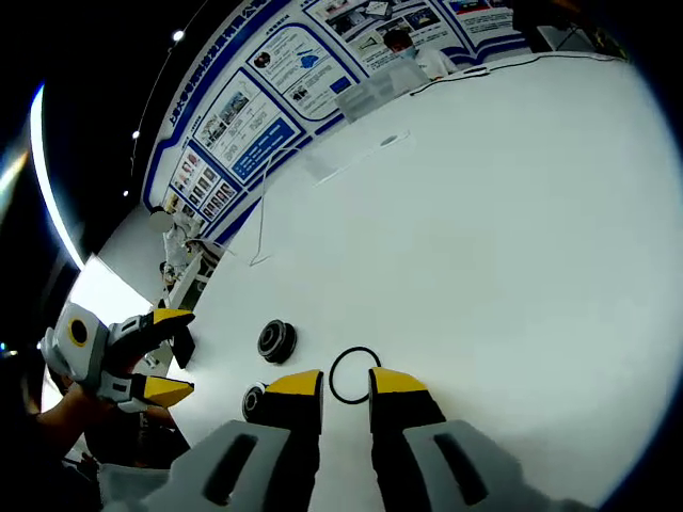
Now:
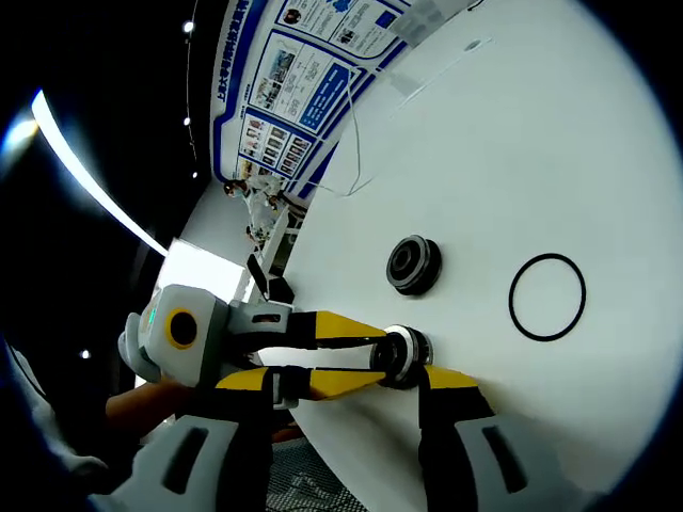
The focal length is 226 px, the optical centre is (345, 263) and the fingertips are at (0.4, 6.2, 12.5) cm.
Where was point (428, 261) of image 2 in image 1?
[283, 340]
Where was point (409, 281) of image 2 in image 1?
[270, 352]
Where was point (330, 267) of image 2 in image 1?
[225, 328]
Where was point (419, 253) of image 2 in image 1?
[278, 333]
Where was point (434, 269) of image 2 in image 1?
[289, 345]
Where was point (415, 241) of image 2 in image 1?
[277, 324]
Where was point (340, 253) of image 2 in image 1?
[234, 319]
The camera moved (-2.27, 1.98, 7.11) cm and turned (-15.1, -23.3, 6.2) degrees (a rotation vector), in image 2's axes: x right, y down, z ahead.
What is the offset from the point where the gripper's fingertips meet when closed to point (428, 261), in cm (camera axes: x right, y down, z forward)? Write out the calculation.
Same point in image 1: (283, 340)
Lens distortion: too large to triangulate
Depth: about 14.4 cm
Right of the camera: about 5.5 cm
Down from the camera: about -0.1 cm
Offset = (right, down, depth) - fingertips = (5.5, -0.1, 14.4) - (0.4, 6.2, 12.5) = (5.1, -6.3, 1.9) cm
Between the fingers? no
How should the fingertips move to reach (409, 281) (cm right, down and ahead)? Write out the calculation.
Same point in image 1: (270, 352)
Lens distortion: too large to triangulate
Depth: about 14.9 cm
Right of the camera = (x - centre x) * depth / focal length = (409 - 345) * 14.9 / 226 = 4.2 cm
Down from the camera = (y - centre y) * depth / focal length = (281 - 263) * 14.9 / 226 = 1.2 cm
Offset = (right, down, depth) - fingertips = (4.2, 1.2, 14.9) - (0.4, 6.2, 12.5) = (3.8, -5.0, 2.4) cm
Between the fingers? no
